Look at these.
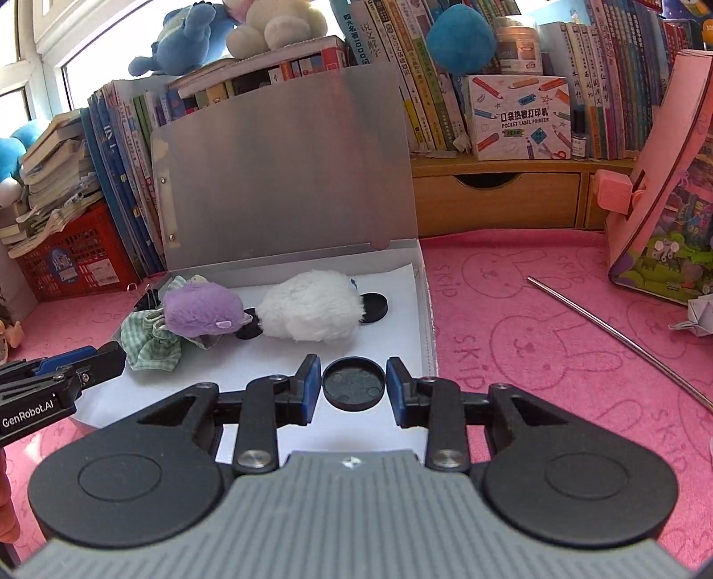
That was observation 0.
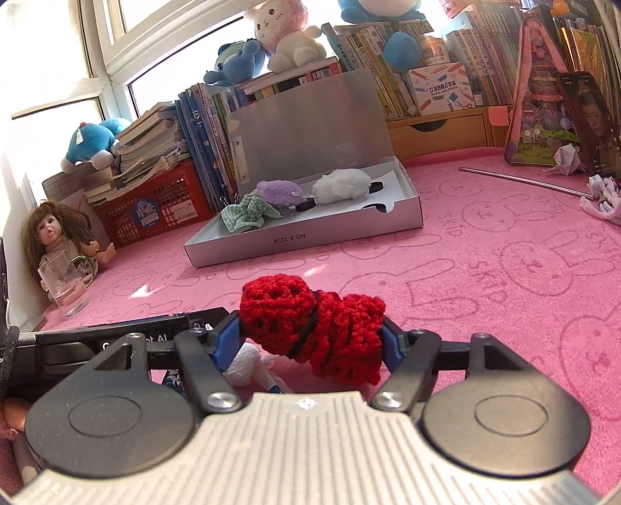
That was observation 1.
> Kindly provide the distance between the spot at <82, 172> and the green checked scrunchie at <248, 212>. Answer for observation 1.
24.4 inches
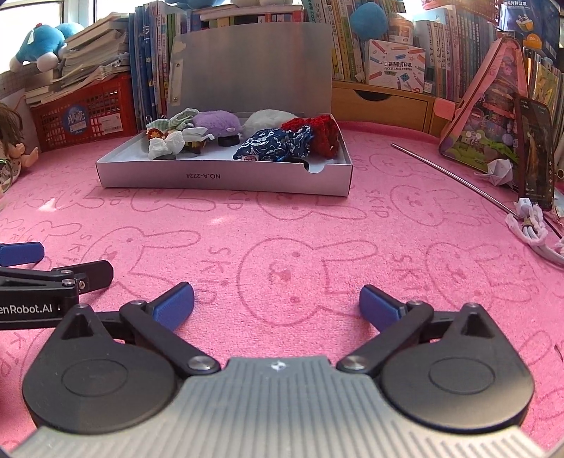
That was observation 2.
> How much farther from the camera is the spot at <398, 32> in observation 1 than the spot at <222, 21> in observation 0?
3.6 inches
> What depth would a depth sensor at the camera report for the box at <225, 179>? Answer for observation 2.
10.1 inches
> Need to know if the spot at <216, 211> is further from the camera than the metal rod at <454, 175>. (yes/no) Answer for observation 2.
No
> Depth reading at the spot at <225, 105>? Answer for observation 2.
17.6 inches
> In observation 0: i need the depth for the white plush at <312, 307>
9.5 inches
